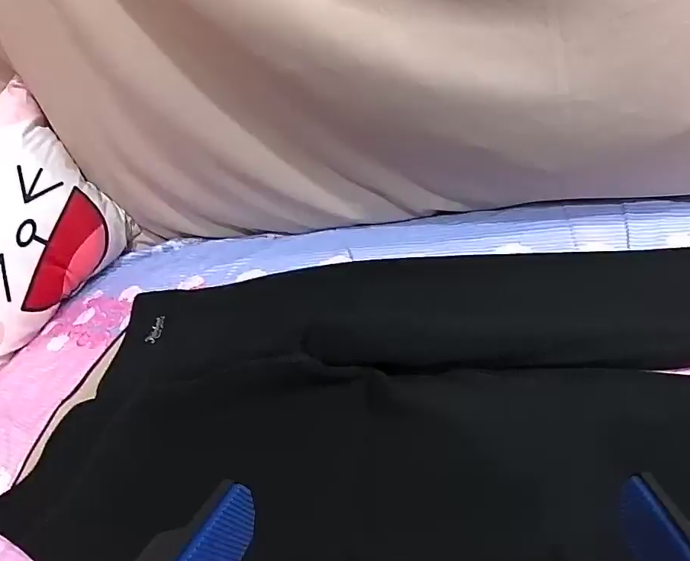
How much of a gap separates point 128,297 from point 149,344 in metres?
0.17

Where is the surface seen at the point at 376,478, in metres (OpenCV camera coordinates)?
(0.016, 0.112, 0.250)

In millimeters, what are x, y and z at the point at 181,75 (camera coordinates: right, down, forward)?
(-196, -238, 484)

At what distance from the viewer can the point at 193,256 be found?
0.64 m

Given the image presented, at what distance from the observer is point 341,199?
56.5 centimetres

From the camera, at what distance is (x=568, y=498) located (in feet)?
0.68

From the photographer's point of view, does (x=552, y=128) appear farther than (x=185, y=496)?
Yes

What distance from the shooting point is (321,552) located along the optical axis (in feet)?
0.71

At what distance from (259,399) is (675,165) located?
480 mm

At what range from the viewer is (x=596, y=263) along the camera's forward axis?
1.111 feet

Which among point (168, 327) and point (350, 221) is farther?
point (350, 221)

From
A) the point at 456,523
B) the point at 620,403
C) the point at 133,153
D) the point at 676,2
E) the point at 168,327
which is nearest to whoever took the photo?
the point at 456,523

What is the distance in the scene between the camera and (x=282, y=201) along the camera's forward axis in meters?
0.58

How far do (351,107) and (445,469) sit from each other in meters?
0.35

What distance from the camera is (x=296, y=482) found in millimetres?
258

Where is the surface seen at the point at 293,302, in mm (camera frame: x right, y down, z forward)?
(-47, 19, 425)

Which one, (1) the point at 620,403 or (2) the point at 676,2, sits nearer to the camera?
(1) the point at 620,403

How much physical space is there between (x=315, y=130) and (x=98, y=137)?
1.069 ft

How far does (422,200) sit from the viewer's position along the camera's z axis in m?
0.54

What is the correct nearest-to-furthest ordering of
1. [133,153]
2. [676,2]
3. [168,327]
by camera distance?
1. [676,2]
2. [168,327]
3. [133,153]

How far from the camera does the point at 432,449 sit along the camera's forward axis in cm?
25.8

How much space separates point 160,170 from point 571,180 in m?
0.50

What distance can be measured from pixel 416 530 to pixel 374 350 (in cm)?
13.4
